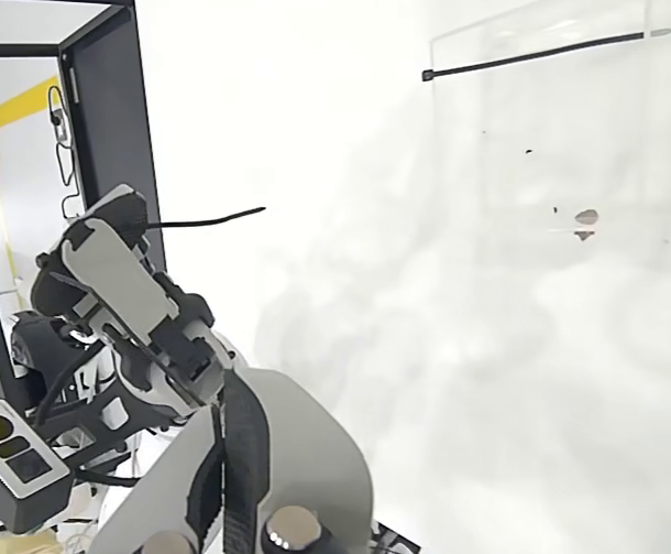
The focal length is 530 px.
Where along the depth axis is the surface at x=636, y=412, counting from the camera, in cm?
28.0
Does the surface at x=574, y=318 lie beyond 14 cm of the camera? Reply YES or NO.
YES
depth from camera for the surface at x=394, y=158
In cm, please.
35.6
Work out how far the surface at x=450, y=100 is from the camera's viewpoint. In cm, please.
32.3
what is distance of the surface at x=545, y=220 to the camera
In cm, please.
29.8
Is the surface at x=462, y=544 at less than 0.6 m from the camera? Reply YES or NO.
YES
